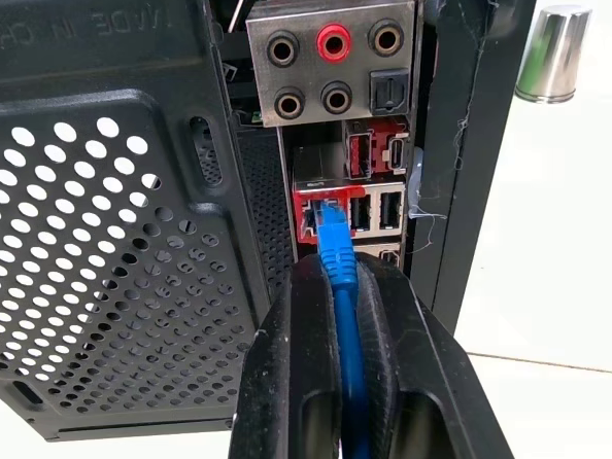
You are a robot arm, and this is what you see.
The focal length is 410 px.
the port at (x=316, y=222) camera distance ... 11.7 cm.
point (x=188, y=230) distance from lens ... 11.8 cm.
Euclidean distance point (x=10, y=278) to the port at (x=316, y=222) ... 10.0 cm.
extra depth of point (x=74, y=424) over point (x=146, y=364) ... 2.5 cm.
